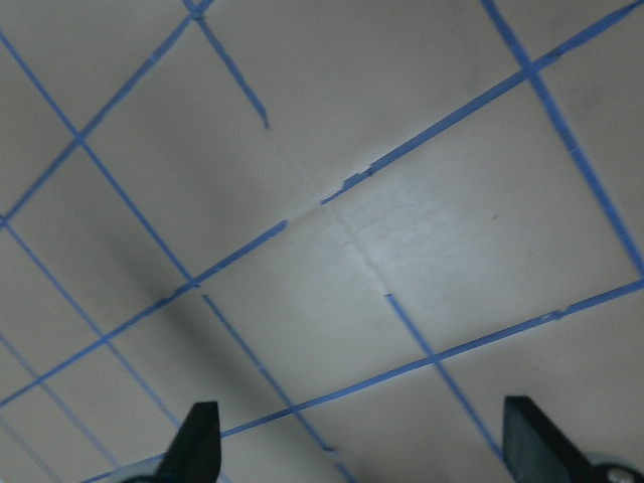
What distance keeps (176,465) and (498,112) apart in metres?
0.422

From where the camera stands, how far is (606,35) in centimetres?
39.0

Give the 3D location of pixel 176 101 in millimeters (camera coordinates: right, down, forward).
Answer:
(-177, -161, 544)

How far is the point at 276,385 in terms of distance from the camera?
68.5 cm

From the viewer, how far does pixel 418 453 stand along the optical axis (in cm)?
65.3

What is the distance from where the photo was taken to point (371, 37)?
1.473 feet

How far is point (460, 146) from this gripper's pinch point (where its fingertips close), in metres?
0.361

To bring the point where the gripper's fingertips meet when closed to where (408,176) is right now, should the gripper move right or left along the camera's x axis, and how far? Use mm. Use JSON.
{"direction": "right", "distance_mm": 74}

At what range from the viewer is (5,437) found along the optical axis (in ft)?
3.388

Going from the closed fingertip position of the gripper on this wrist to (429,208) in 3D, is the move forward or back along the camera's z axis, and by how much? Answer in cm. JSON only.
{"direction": "forward", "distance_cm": 34.1}

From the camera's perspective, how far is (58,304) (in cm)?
76.9

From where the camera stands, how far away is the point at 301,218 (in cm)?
55.6

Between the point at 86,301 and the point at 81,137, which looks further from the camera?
the point at 86,301

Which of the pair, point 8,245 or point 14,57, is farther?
point 8,245

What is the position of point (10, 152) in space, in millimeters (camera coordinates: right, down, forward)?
(-453, -123, 661)

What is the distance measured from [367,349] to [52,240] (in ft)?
1.652

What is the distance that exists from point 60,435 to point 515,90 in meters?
1.040

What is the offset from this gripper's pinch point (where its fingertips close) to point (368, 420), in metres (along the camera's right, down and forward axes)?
(0.047, 0.196, 0.496)

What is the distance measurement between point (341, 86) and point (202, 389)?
52.4cm

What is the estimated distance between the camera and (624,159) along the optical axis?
16.68 inches

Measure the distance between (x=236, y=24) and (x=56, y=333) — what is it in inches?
24.66

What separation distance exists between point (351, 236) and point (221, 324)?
0.253m

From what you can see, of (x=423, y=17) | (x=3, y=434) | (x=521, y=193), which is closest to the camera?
(x=423, y=17)

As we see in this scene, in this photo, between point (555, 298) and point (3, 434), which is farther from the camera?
point (3, 434)

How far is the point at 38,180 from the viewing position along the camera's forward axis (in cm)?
66.6

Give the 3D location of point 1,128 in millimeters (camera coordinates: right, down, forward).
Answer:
(-457, -154, 647)

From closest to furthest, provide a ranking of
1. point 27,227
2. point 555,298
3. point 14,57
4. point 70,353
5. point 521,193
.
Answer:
point 521,193 → point 555,298 → point 14,57 → point 27,227 → point 70,353
